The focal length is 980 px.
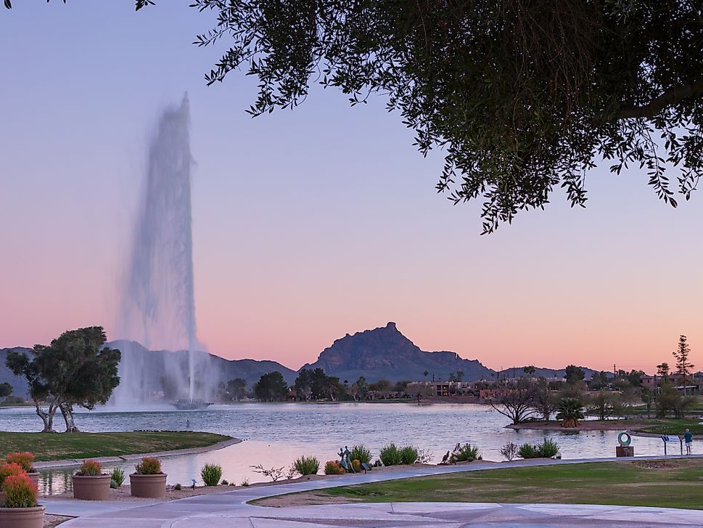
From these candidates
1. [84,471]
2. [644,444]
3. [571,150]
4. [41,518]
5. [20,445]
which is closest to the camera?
[571,150]

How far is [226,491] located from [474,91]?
2490 centimetres

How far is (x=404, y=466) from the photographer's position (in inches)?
1550

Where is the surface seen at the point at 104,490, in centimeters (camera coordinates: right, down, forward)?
(-665, 608, 2628)

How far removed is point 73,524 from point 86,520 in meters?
0.67

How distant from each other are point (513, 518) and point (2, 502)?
10.9 meters

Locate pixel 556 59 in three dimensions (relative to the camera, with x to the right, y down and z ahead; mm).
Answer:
(1468, -1462, 7082)

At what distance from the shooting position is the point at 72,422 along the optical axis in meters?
78.3

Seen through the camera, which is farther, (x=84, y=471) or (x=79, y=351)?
(x=79, y=351)

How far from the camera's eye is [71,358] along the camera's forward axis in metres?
74.7

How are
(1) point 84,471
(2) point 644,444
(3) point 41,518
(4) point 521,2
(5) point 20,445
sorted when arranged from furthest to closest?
(2) point 644,444
(5) point 20,445
(1) point 84,471
(3) point 41,518
(4) point 521,2

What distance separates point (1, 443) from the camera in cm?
5630

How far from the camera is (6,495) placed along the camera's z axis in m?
19.0

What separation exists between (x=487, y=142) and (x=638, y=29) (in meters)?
1.52

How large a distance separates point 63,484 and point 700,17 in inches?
1444

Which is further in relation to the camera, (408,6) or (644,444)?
(644,444)

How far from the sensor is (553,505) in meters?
24.9

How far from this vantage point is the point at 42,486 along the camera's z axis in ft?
126

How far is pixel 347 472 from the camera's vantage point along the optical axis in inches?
1435

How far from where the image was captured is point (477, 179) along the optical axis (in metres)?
8.61

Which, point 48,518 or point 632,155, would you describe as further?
point 48,518

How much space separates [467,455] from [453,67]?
122ft

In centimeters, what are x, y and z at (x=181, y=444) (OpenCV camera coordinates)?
(-1230, 1309, 7093)
